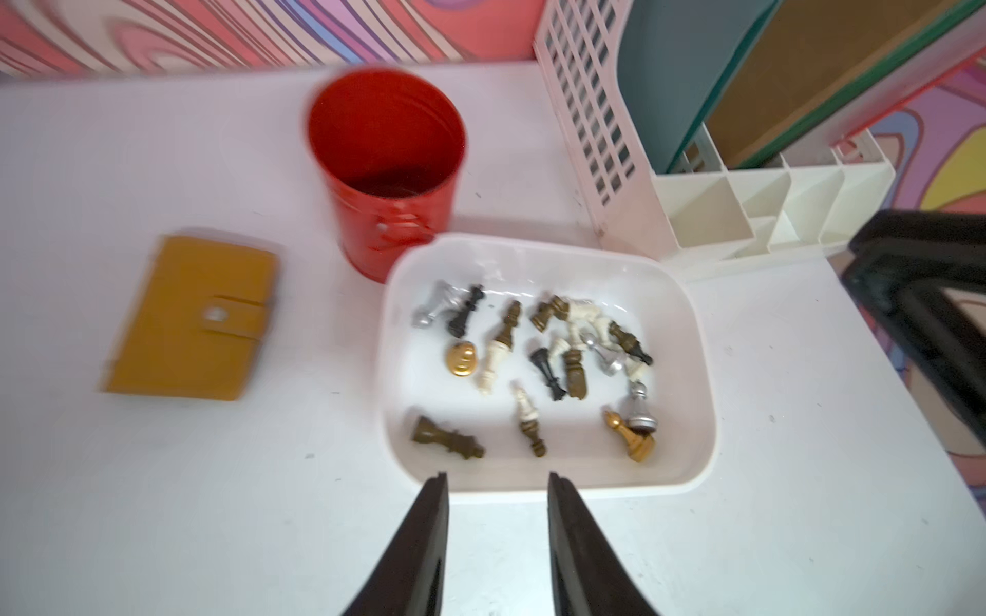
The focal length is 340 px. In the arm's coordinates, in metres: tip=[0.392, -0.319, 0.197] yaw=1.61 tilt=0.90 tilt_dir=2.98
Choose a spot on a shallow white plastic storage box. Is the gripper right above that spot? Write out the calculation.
Shallow white plastic storage box: pixel (674, 297)
Spot straight below the gripper: (436, 475)
Error right in the picture ≈ 0.188 m
Error up in the picture ≈ 0.127 m
Picture right, in the arm's axes = (cos(yaw), sin(yaw)) = (cos(1.61), sin(1.61)) = (-0.039, 0.999)
Picture up, in the arm's axes = (-sin(yaw), cos(yaw)) = (-0.999, -0.039)
Move = error right * picture right + error up * picture up = 0.188 * (-0.039, 0.999) + 0.127 * (-0.999, -0.039) = (-0.134, 0.183) m
Goal = tip + move = (0.392, -0.319) + (-0.134, 0.183) = (0.258, -0.136) m
Length of the move = sqrt((-0.134)^2 + 0.183^2) = 0.227 m
Lined up (within 0.02 m)? 0.227 >= 0.02, so no
